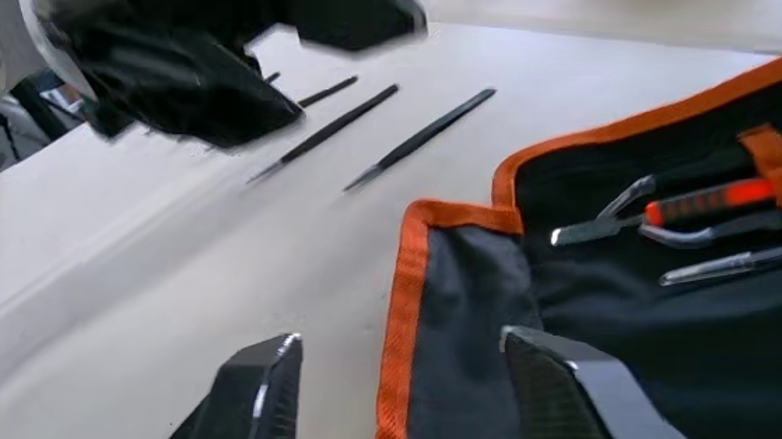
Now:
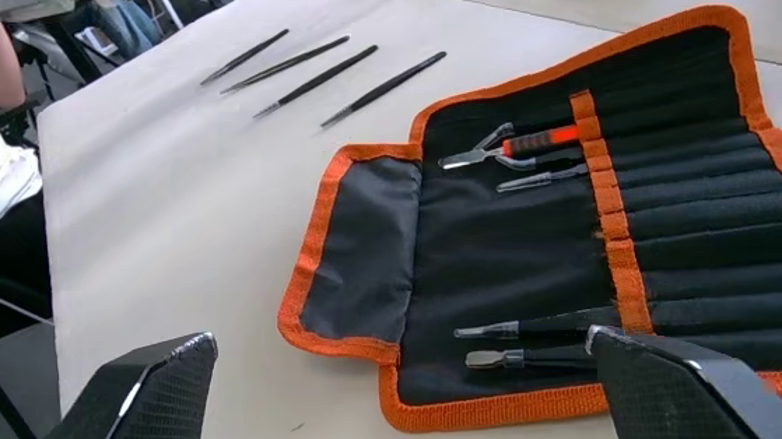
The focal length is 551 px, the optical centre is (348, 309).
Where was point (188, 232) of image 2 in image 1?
[179, 346]
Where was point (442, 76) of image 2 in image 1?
[500, 118]
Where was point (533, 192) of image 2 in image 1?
[729, 286]
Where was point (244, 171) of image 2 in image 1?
[249, 253]
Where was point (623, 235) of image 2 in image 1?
out of view
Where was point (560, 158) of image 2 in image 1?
[752, 229]
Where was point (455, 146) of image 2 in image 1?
[568, 212]
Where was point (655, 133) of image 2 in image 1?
out of view
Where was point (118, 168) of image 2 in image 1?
[80, 251]
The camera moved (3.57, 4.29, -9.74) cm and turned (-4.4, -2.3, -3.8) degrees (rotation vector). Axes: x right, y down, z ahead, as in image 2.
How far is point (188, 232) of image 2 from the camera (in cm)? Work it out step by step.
Same point in image 1: (179, 346)
Lens distortion: small
Without the rotation = (179, 346) rotated by (4.4, 2.3, 3.8) degrees = (202, 293)
Parallax in y = 293 - 232 = 61 px
Pixels from centre = 293 - 309 = -16 px
Depth = (focal length * move down - pixels from centre * move ahead) / parallax = (551 * 4.29 - (-16) * (-9.74)) / 61 = (2363.79 - 155.84) / 61 = 2207.95 / 61 = 36.2 cm
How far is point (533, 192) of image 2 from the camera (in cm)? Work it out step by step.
Same point in image 1: (729, 286)
Lens distortion: too large to triangulate
Estimated depth ≈ 25.2 cm
